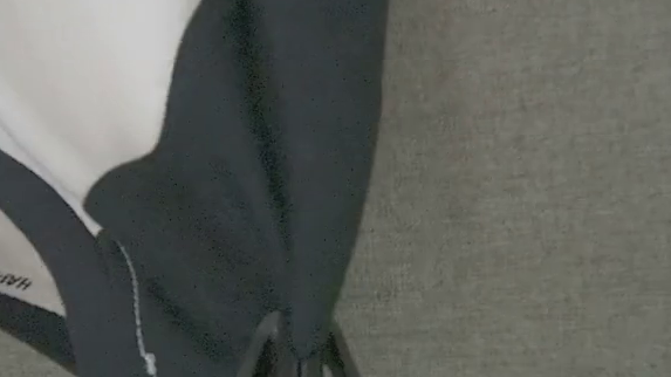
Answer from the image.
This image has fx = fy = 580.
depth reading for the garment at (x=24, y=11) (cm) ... 15.4
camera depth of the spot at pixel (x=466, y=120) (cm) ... 14.9
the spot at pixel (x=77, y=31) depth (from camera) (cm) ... 15.3
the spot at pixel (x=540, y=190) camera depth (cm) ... 14.7
